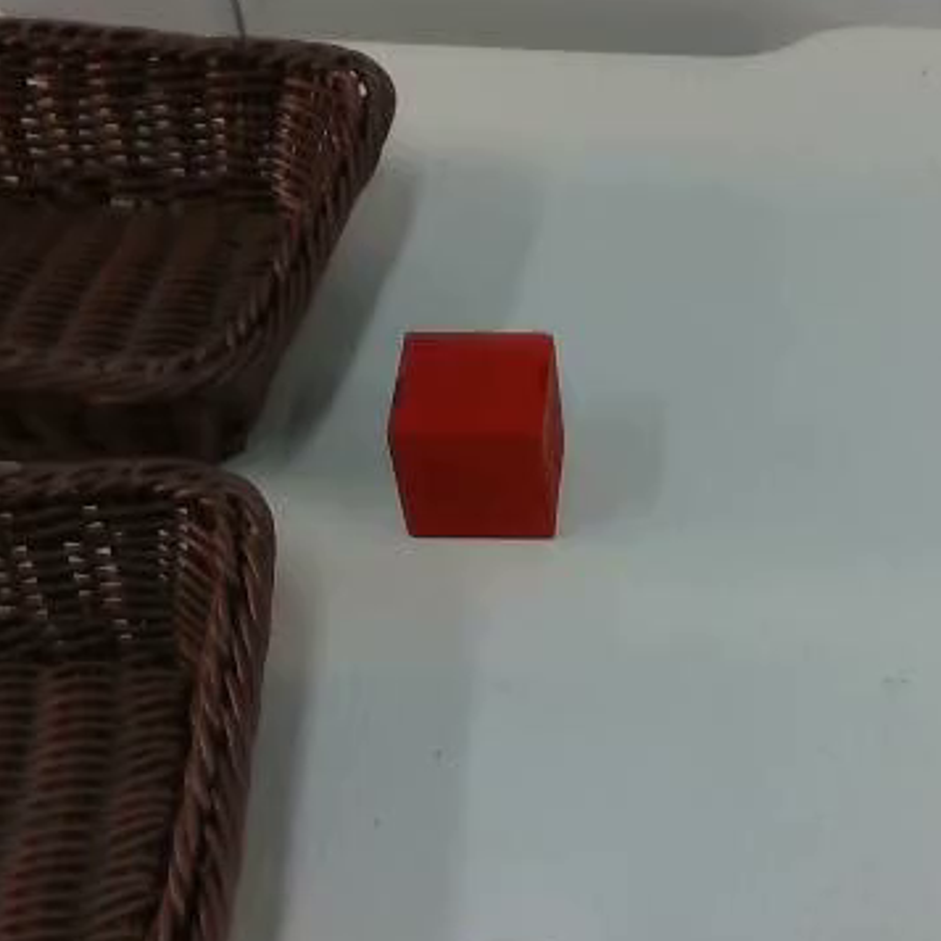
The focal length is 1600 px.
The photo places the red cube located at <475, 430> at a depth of 0.496 m.
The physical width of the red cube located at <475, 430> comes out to 0.057 m.
